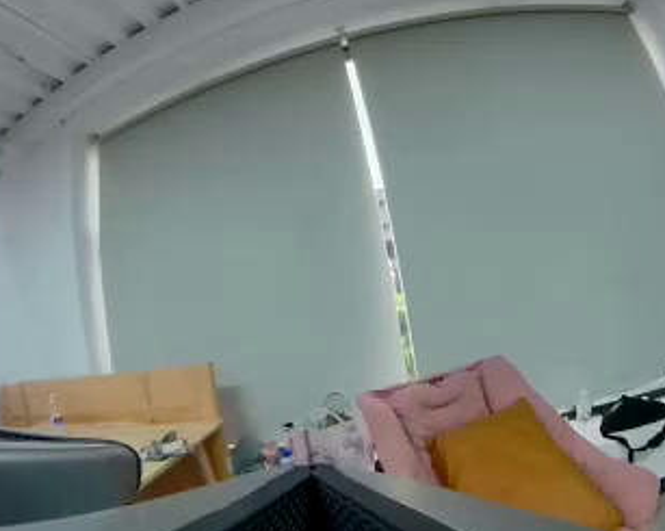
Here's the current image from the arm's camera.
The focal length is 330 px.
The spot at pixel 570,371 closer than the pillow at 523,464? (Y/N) N
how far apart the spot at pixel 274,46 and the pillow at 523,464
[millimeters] The distance is about 2102 mm.
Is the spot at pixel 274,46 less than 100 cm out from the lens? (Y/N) N
